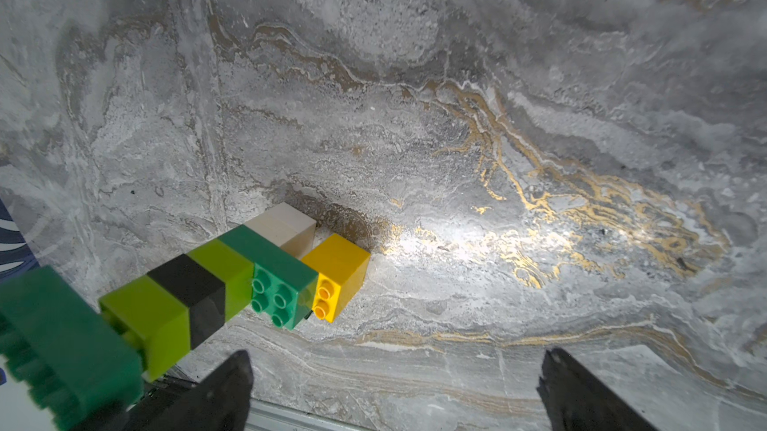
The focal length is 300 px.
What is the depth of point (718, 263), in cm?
13.3
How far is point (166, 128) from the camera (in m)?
0.26
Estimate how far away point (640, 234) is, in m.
0.14
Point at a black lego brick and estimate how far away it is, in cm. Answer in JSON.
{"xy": [182, 276], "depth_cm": 15.3}
